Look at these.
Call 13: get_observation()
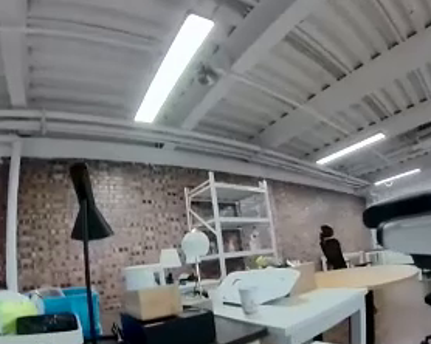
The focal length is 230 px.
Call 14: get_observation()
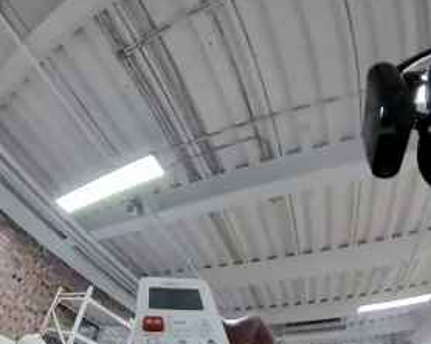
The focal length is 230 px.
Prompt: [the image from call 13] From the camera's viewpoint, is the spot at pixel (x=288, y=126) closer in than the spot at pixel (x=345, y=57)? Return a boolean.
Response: false

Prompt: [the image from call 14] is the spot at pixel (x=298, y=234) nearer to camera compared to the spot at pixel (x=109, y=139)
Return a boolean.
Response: false

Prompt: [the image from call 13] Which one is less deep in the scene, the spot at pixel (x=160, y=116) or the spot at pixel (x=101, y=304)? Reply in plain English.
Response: In the depth comparison of the spot at pixel (x=160, y=116) and the spot at pixel (x=101, y=304), the closer one is the spot at pixel (x=101, y=304).

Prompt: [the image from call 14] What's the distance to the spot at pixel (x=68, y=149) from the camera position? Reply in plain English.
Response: The depth of the spot at pixel (x=68, y=149) is 7.3 feet.

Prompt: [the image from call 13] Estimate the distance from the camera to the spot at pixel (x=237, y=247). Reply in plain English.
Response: The range from the camera to the spot at pixel (x=237, y=247) is 10.6 feet.

